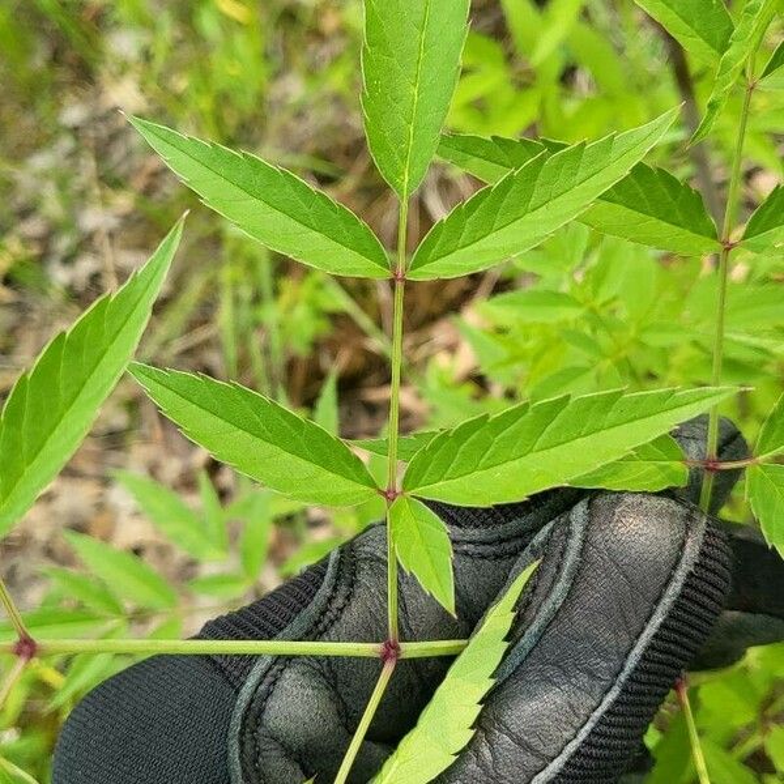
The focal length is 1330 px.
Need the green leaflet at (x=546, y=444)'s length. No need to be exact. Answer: ~0.06 m.
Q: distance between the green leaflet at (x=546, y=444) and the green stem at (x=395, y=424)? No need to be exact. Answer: ~0.03 m.
